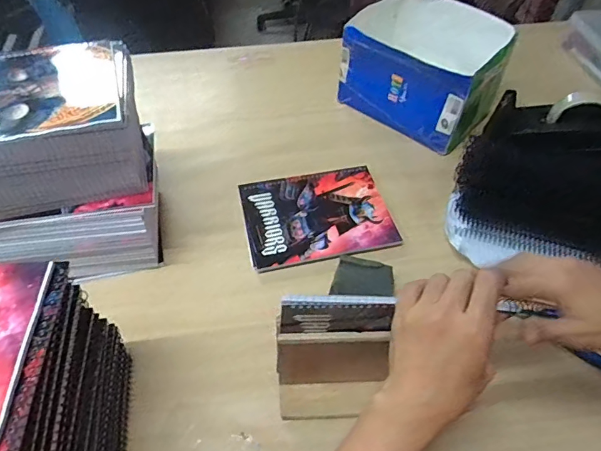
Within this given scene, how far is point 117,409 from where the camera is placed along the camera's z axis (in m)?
0.44

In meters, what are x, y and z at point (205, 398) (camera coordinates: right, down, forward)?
(-0.105, 0.189, 0.485)

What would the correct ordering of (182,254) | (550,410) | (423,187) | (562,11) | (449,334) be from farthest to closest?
(562,11) > (423,187) > (182,254) > (550,410) > (449,334)

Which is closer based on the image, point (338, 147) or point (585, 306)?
point (585, 306)

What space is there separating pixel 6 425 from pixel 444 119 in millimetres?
660

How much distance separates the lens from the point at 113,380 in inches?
16.87

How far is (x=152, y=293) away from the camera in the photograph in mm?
563

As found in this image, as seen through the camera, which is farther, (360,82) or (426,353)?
(360,82)

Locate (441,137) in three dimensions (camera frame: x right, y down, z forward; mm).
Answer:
(223, -140, 729)

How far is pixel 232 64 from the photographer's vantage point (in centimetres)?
92.4

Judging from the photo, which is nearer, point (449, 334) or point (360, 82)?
point (449, 334)

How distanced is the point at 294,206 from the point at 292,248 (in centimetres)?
7.5

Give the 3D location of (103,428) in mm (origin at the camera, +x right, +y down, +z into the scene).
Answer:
(-177, 182, 393)

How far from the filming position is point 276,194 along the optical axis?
665mm

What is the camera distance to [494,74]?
2.290 feet

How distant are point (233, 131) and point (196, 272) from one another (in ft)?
0.93

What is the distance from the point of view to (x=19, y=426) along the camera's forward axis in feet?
0.87

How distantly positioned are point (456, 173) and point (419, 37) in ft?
0.94

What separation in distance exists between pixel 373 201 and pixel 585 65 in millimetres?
652

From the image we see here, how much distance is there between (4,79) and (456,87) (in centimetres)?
56.8

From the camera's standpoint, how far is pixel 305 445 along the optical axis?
45.9 centimetres

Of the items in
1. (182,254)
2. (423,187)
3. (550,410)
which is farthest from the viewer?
(423,187)

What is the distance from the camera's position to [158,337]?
0.52 metres
